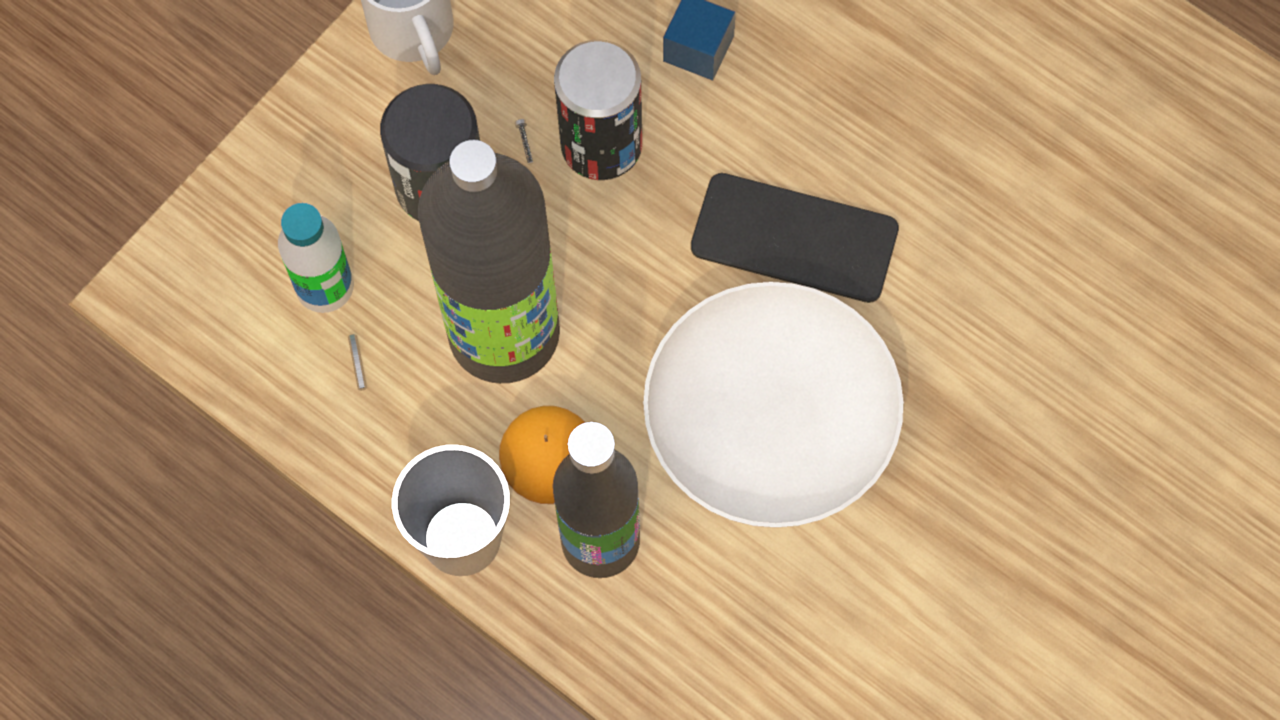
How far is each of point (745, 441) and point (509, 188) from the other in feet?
1.079

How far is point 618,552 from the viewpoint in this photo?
67.12 inches

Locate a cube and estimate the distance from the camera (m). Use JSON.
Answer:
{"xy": [699, 37], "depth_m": 1.866}

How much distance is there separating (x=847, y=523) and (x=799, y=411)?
0.095 metres

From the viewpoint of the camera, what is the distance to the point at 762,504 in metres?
1.762

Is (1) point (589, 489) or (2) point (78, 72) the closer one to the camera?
(1) point (589, 489)

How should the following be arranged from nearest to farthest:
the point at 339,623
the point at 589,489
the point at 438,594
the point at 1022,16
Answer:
1. the point at 589,489
2. the point at 438,594
3. the point at 1022,16
4. the point at 339,623

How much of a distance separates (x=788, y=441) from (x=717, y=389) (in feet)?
0.224

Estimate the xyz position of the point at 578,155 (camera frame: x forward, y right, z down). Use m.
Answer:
(1.835, -0.048, -0.160)

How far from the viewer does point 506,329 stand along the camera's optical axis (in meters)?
1.707

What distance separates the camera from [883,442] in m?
1.759

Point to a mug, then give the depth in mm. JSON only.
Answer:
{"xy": [410, 29], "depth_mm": 1861}

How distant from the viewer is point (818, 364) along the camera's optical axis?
180.7 centimetres

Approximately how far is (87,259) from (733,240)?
116.3cm

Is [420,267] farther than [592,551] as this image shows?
Yes

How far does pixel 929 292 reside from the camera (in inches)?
72.28

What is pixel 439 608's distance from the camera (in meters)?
2.603

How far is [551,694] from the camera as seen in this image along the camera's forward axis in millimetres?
2568

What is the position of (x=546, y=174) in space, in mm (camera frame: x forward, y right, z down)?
(1875, -75, -149)
